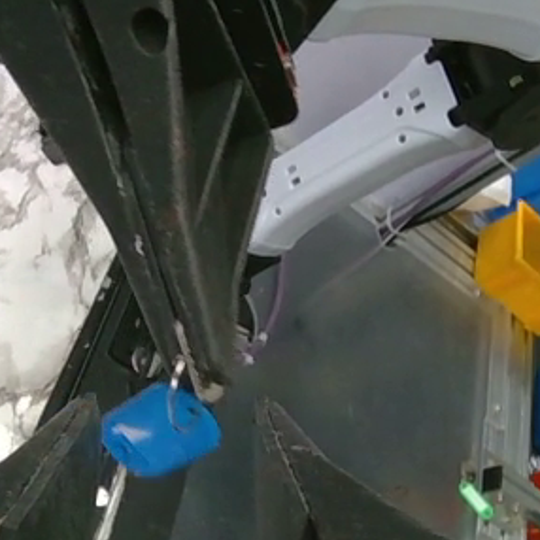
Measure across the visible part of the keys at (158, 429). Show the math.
Physical size: about 2.1 cm
Opposite edges: (137, 393), (182, 467)
Size in the image = sqrt((182 - 137)^2 + (467 - 393)^2) = 87 px
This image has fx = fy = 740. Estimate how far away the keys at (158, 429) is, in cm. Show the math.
Distance from the camera = focal length * physical size / size in the image = 740 * 2.1 / 87 = 17.9 cm
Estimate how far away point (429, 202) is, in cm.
89.8
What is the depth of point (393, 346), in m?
0.89
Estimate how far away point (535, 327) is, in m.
1.07
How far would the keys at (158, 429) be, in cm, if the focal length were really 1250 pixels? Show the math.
Distance from the camera = focal length * physical size / size in the image = 1250 * 2.1 / 87 = 30.2 cm
